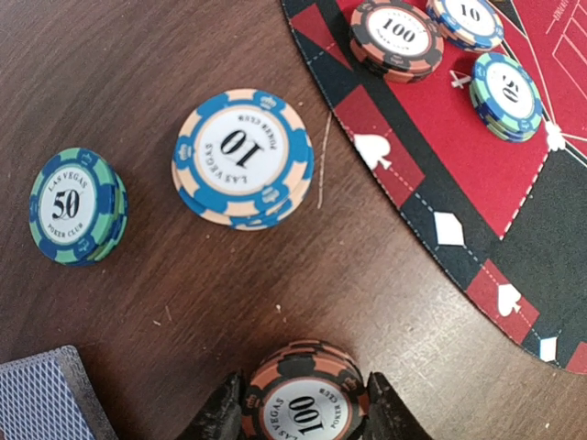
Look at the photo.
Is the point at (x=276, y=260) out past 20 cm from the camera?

no

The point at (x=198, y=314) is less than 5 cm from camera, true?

no

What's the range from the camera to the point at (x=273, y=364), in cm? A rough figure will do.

around 8 cm

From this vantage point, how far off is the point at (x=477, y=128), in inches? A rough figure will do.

around 4 in

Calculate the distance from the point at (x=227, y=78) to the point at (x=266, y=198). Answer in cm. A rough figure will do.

around 6 cm

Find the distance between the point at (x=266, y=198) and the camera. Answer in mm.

around 86 mm

